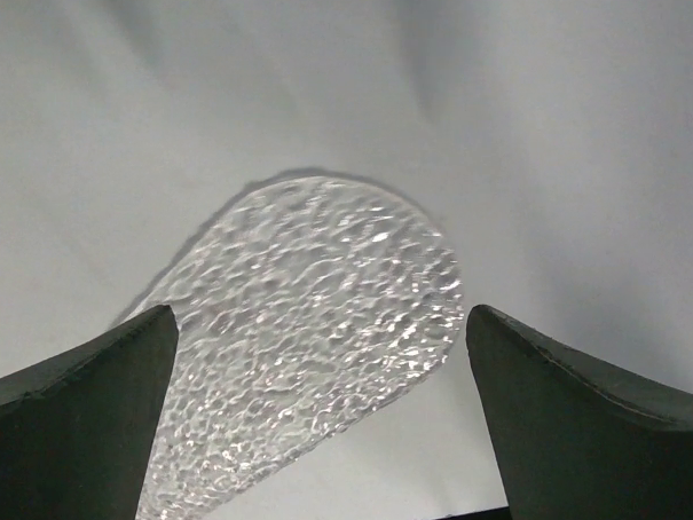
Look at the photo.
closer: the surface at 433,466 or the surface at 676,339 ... The surface at 676,339.
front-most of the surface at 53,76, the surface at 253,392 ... The surface at 53,76.
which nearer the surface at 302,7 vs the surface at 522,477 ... The surface at 522,477.
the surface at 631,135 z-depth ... 172 mm.
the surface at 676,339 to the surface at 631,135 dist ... 91 mm.
